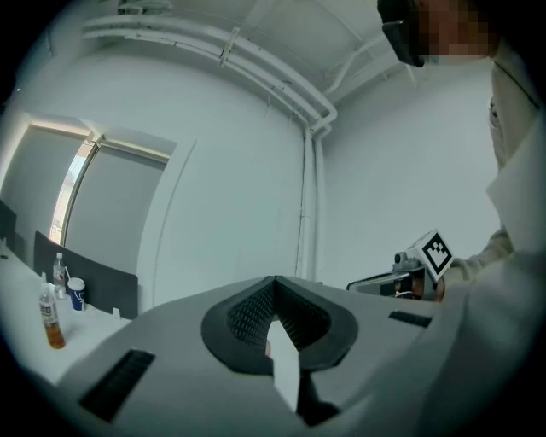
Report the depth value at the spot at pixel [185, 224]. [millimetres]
~635 millimetres.
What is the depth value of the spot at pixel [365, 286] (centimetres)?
~17.1 centimetres.
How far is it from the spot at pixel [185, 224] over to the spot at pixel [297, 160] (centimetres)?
~122.4 centimetres.
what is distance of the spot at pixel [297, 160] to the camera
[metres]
~1.340 metres.
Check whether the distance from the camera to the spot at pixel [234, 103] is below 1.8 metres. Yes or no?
Yes.
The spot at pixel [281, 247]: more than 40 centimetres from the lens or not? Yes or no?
Yes.
